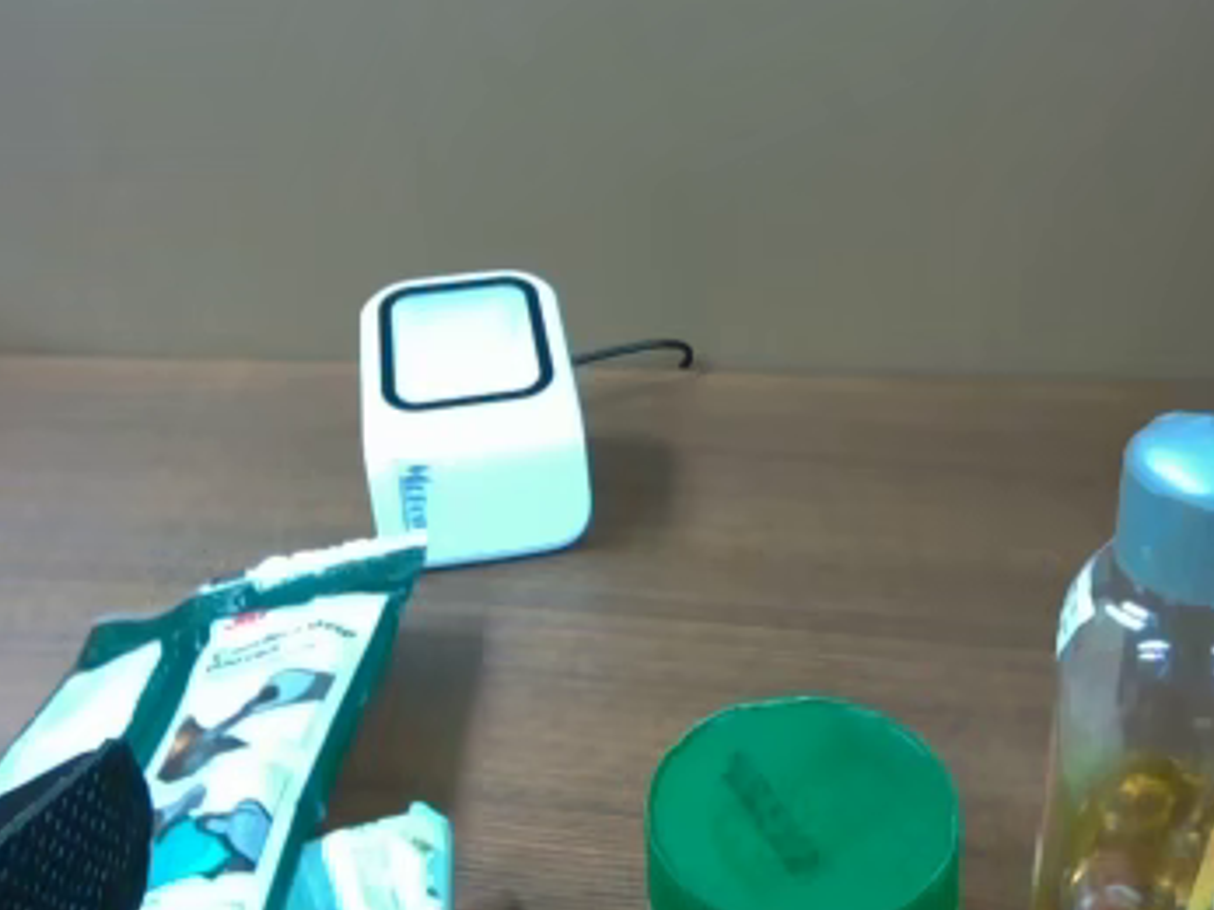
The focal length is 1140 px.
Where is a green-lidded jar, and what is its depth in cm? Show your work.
Location: (802, 831)
Edges: (645, 860), (960, 860)
Apparent span = 960 − 645 = 315 px
True span ≈ 6.1 cm
Distance = focal length × true span ÷ apparent span = 1140 × 6.1 ÷ 315 = 22.1 cm
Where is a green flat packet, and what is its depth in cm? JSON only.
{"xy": [236, 712], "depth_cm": 33.2}
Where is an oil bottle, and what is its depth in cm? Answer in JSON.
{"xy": [1170, 712], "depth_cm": 20.1}
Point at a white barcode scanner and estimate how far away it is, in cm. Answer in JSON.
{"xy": [470, 414], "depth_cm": 46.2}
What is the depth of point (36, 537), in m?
0.51
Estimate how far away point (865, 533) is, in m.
0.48
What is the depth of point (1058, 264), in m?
0.59
